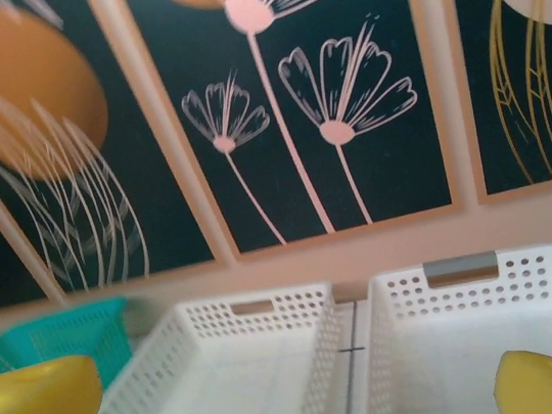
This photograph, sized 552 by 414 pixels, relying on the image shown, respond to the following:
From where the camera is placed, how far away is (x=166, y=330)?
573mm

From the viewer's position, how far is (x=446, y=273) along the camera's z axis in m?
0.457

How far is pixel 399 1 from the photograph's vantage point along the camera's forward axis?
17.22 inches

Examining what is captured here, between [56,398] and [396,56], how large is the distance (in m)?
0.470

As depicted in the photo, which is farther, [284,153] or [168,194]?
[168,194]

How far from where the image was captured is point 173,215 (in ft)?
1.989

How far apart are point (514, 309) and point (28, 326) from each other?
0.741m

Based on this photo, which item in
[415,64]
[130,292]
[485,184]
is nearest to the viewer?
[415,64]

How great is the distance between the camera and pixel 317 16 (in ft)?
1.506

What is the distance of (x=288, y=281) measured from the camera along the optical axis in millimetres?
613

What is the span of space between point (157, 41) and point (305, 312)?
39.1cm

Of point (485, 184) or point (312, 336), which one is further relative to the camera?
point (312, 336)

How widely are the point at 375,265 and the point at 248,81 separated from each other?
304mm

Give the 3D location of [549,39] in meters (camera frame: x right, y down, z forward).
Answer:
(0.290, -0.178, 0.424)

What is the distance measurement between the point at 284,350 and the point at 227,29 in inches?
16.26

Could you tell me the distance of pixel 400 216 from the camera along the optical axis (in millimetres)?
537

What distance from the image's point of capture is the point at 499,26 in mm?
428

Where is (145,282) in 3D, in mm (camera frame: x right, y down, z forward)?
(-216, 126, 672)

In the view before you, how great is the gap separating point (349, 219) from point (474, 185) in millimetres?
165

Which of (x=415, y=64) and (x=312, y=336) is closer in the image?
(x=415, y=64)

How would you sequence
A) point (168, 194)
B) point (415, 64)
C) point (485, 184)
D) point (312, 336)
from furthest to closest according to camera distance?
point (168, 194)
point (312, 336)
point (485, 184)
point (415, 64)

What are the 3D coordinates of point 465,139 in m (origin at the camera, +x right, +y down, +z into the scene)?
(0.228, -0.081, 0.481)

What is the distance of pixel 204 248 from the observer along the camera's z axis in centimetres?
62.1
